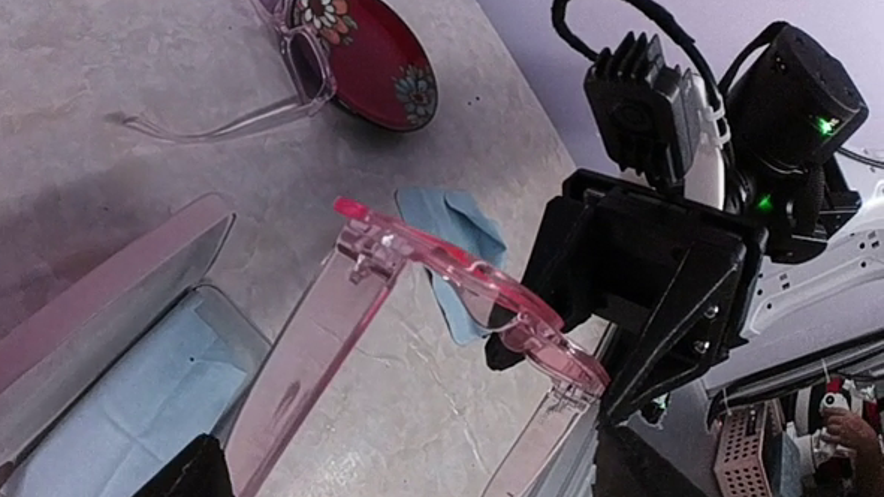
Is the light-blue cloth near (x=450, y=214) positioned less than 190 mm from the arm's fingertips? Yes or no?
no

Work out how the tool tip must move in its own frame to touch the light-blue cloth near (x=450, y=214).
38 mm to the right, 121 mm down, 335 mm forward

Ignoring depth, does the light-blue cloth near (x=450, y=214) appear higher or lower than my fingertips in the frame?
higher

